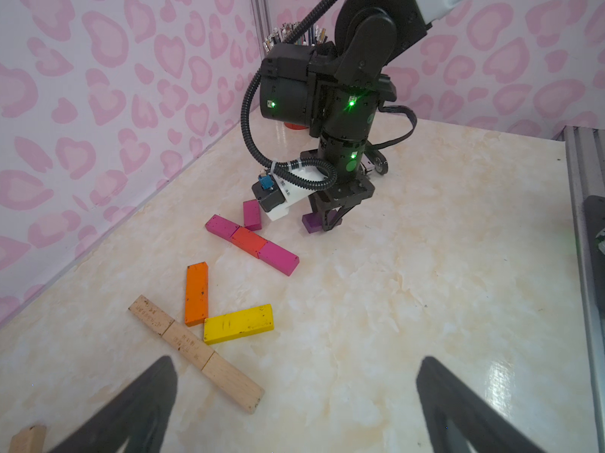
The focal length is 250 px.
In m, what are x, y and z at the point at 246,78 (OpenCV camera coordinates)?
(-0.157, -0.387, 0.703)

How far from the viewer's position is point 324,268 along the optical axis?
386 millimetres

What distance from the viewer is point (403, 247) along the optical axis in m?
0.394

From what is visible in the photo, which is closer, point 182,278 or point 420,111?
point 182,278

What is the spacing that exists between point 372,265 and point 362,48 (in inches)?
10.49

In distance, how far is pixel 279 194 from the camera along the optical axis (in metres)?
0.310

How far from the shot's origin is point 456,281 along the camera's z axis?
355mm

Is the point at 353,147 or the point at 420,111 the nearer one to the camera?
the point at 353,147

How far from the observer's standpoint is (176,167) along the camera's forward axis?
596 millimetres

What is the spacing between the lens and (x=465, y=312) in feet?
1.078

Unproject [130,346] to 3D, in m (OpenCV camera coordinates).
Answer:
(-0.235, 0.153, 0.341)

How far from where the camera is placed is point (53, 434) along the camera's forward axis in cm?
28.6

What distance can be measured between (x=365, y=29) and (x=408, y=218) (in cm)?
30.0

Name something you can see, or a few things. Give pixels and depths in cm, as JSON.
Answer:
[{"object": "short magenta block", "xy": [251, 214], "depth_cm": 45.1}, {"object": "yellow block", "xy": [238, 322], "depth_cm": 33.3}, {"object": "orange block", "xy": [197, 294], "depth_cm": 36.4}]

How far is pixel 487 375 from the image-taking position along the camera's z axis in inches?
11.26

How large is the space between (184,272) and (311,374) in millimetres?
245

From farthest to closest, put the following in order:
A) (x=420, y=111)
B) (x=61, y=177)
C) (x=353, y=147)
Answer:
(x=420, y=111) > (x=61, y=177) > (x=353, y=147)

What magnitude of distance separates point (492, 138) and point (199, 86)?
0.653m
